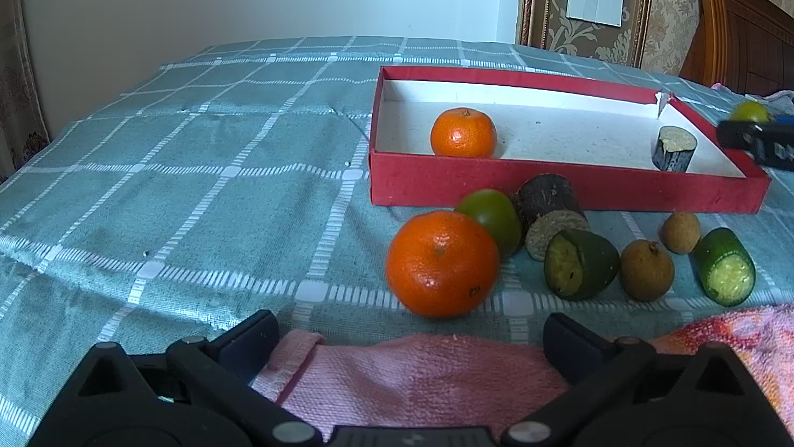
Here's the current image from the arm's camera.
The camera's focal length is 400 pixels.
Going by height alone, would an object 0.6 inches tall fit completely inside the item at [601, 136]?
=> Yes
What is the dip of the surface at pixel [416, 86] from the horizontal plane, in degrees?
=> 72
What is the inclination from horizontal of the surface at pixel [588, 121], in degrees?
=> 3
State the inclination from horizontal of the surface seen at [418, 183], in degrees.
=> 86
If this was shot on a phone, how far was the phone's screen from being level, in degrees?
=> 53
